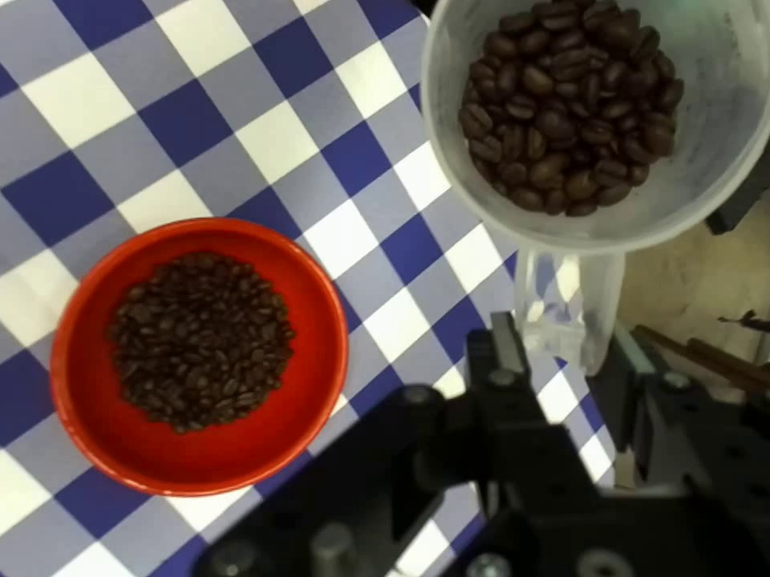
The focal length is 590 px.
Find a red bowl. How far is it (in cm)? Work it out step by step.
Location: (212, 462)
Edge pixels: (199, 219), (199, 494)
Span in pixels = 494 - 219 = 275 px
Actual span ~ 15.7 cm
Depth = focal length * actual span / span in pixels = 590 * 15.7 / 275 = 33.7 cm
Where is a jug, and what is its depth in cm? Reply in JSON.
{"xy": [722, 42], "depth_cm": 14.9}
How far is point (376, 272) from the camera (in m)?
0.442
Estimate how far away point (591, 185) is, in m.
0.180
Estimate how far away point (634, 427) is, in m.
0.141
